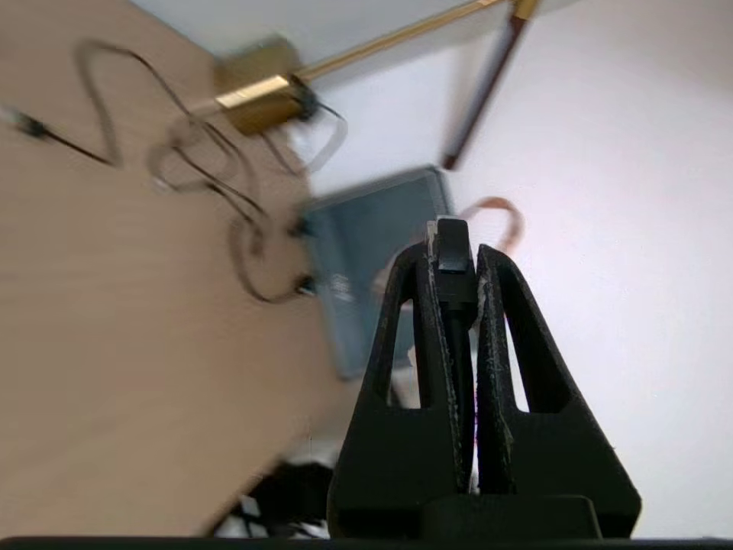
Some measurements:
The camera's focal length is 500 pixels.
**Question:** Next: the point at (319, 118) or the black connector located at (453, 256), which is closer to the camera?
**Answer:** black connector located at (453, 256)

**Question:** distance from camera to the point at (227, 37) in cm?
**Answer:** 69.4

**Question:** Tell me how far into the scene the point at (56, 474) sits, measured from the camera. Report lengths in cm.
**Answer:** 34.6

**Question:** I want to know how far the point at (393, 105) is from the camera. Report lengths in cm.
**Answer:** 90.9

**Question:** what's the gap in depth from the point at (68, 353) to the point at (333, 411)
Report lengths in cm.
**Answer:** 41.7

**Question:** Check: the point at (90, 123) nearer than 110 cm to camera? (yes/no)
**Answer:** yes

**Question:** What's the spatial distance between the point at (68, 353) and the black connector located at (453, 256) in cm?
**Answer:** 36.3

